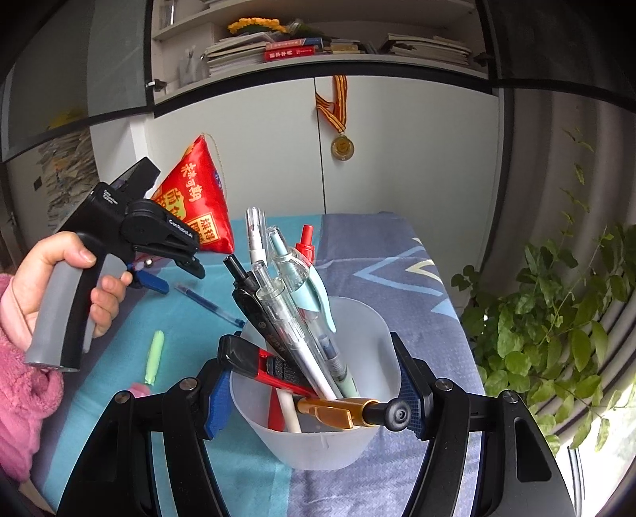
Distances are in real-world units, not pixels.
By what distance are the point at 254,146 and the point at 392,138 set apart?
14.11 inches

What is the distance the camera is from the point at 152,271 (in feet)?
1.129

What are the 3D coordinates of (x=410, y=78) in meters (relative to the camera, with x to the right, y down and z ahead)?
(0.240, -0.493, 0.443)

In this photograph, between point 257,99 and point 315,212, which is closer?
point 257,99

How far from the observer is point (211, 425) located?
6.2cm

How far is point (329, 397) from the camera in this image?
0.093 metres

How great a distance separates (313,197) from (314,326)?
1.970ft

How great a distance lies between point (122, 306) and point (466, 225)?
2.817 feet

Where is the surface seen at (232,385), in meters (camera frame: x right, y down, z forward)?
(-0.033, 0.045, 0.085)

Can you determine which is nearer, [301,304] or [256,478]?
[301,304]

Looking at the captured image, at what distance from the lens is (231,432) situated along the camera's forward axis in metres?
0.146

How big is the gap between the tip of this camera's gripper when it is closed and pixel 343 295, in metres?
0.141

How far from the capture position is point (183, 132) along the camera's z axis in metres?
0.547

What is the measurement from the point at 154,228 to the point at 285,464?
0.665 ft

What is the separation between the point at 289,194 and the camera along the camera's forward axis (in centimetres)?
65.0

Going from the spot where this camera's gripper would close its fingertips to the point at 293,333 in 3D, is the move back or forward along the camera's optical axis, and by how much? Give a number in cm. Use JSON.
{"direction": "back", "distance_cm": 4.2}

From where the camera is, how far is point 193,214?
333 mm

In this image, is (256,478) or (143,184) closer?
(256,478)

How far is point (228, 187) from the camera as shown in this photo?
2.119 feet

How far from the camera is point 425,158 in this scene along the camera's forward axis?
0.555m

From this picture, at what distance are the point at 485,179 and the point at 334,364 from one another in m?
0.739

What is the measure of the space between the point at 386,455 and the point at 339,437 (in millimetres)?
93

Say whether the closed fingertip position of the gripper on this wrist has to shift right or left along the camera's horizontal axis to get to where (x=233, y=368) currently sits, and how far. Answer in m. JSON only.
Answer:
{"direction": "left", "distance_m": 0.031}

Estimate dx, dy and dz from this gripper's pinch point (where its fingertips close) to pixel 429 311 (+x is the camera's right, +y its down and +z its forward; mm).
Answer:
(116, 4, 102)

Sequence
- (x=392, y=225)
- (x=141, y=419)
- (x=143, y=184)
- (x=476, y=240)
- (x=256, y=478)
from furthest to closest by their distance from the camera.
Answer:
(x=476, y=240) > (x=392, y=225) > (x=143, y=184) > (x=256, y=478) > (x=141, y=419)

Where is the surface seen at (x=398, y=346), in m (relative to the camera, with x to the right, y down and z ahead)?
(0.036, 0.032, 0.098)

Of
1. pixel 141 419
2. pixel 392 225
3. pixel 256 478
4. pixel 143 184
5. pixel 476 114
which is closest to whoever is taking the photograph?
pixel 141 419
